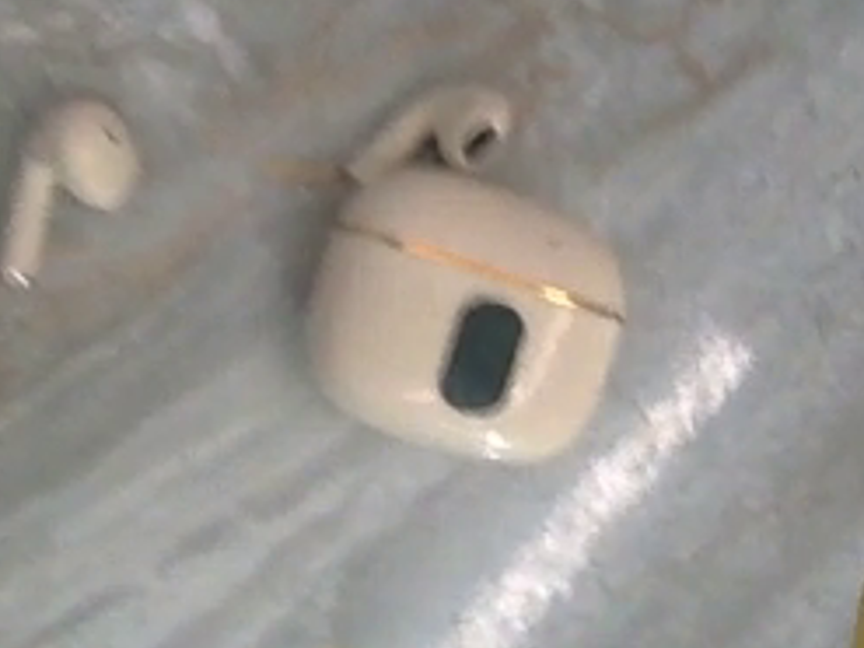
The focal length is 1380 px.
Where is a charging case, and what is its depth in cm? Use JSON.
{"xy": [466, 320], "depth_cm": 22.5}
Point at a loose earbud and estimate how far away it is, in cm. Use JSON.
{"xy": [71, 176], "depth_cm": 22.0}
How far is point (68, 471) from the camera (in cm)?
22.8
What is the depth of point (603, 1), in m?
0.263
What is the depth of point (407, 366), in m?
0.223
